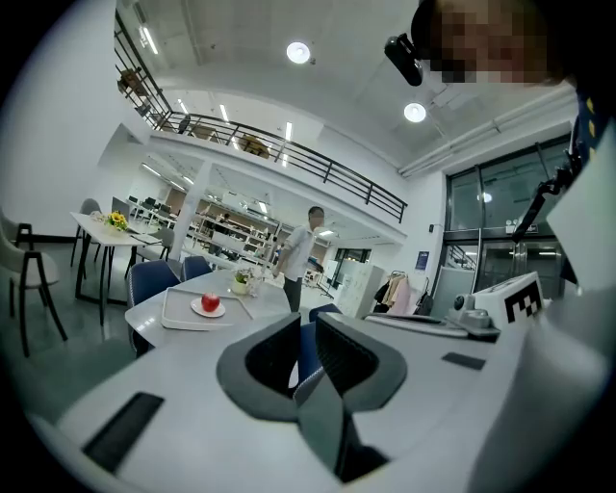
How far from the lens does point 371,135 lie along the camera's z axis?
3.468 metres

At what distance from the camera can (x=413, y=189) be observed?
382.4 centimetres

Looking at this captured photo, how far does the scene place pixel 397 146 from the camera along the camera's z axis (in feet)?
11.667

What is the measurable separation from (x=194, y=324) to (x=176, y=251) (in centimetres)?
325.0

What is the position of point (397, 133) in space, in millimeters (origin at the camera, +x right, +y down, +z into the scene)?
(2630, -3188, 3191)

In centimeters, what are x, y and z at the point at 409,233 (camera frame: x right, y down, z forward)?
(284.7, -27.5, 354.3)

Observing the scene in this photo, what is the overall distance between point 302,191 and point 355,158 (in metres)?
2.012

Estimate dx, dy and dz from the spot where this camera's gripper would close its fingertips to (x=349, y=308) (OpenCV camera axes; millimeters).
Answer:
(1305, 1950, 4023)

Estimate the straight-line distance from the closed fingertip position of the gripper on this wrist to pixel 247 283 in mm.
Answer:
909

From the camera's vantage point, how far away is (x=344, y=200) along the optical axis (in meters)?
3.249

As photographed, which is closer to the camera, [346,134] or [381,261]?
[346,134]

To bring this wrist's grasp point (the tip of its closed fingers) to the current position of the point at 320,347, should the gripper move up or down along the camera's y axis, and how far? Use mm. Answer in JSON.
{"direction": "down", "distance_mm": 22}

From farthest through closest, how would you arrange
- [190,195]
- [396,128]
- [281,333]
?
1. [396,128]
2. [190,195]
3. [281,333]

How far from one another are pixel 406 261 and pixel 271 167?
3.990 meters

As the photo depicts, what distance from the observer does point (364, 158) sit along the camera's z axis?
12.222ft

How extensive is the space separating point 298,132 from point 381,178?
2.796 metres

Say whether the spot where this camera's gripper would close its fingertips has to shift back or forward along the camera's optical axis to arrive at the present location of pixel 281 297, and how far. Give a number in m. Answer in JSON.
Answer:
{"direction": "forward", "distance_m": 1.072}

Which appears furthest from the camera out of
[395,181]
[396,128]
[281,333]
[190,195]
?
[395,181]

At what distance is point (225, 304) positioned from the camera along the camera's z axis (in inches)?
25.90

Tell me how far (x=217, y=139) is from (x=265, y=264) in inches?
138.15

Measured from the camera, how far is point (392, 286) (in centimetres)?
290.2

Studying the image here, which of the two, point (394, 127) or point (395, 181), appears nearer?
point (394, 127)

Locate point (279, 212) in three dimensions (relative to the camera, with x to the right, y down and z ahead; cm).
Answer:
(-99.0, -112.6, 512.9)

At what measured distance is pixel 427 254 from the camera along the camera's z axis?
2.789m

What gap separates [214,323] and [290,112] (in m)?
5.002

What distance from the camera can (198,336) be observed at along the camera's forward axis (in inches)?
15.03
